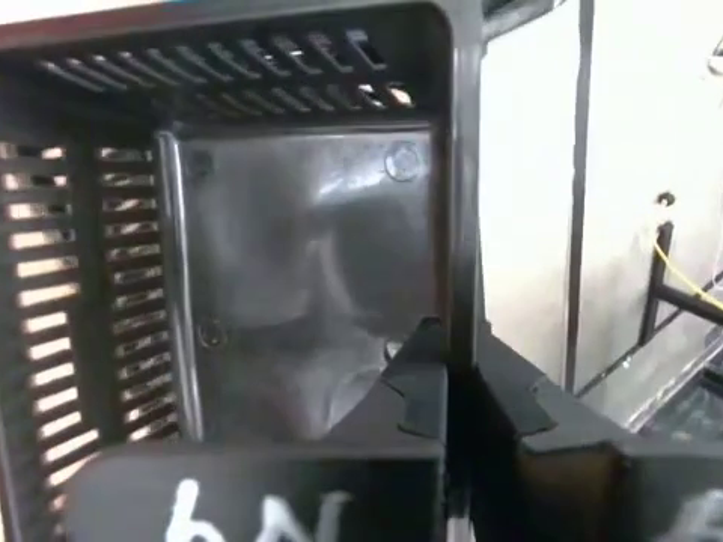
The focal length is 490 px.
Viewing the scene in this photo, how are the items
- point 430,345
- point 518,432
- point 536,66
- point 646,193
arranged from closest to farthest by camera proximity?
1. point 518,432
2. point 430,345
3. point 536,66
4. point 646,193

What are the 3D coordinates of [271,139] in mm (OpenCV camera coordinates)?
(-29, -42, 158)

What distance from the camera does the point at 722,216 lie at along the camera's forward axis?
2.314m

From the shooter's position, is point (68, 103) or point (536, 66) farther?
point (536, 66)

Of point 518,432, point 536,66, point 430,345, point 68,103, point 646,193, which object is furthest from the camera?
point 646,193

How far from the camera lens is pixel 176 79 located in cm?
12.7

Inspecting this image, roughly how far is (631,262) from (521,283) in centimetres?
68.4

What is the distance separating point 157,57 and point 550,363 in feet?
6.531

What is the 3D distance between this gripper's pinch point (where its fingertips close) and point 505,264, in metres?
1.513

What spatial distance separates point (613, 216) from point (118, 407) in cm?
194.5

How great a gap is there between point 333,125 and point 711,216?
2.713 m

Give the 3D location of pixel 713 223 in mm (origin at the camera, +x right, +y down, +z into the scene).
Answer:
(1720, -232, 2276)

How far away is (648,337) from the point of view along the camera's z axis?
2271 millimetres

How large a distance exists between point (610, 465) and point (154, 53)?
118 millimetres

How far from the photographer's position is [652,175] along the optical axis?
1.840 meters

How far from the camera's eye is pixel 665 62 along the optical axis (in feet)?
5.353

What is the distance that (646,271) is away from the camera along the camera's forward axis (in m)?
2.070

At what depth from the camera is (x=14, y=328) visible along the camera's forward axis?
132 millimetres

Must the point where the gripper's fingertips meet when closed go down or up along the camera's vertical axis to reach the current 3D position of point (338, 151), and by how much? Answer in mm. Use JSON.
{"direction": "up", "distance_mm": 55}

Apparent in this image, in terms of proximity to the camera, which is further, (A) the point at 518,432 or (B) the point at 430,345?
(B) the point at 430,345

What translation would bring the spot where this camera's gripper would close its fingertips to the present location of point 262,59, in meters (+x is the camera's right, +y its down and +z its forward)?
(-0.038, -0.066, 0.003)

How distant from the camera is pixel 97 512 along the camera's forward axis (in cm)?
3.5

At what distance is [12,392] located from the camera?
0.431ft

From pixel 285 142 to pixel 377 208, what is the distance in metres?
0.037

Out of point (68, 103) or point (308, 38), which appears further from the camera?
point (68, 103)

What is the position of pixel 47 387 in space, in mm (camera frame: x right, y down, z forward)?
(-88, 33, 140)

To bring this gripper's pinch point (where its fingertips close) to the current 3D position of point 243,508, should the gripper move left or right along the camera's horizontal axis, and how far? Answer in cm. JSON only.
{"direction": "left", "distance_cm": 2.4}
